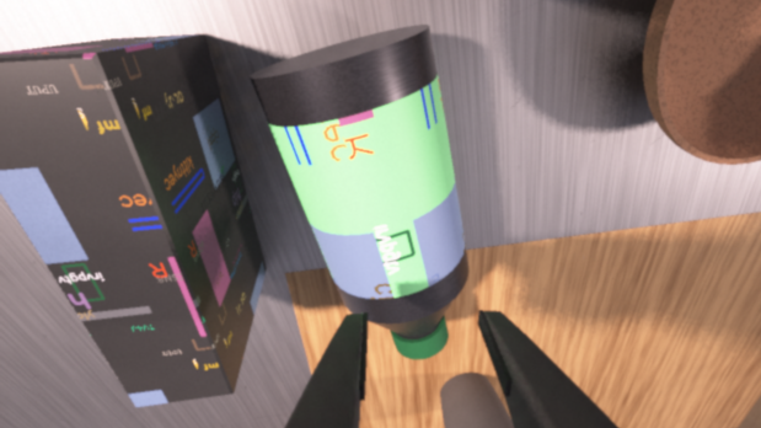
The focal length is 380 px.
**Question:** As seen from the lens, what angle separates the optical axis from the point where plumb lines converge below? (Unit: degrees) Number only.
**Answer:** 28

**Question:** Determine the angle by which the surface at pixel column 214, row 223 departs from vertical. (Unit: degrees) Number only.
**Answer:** 0

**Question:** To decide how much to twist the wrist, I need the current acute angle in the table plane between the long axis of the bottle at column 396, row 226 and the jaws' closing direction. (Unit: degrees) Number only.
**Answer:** 76

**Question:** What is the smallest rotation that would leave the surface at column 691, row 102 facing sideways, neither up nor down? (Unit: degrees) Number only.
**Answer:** 57

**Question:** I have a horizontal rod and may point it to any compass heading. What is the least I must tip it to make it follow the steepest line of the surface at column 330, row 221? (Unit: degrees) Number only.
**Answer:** 39

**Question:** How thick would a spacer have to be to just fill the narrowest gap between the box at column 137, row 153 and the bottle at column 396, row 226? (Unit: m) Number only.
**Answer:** 0.020

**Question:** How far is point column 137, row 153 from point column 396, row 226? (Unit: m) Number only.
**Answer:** 0.077

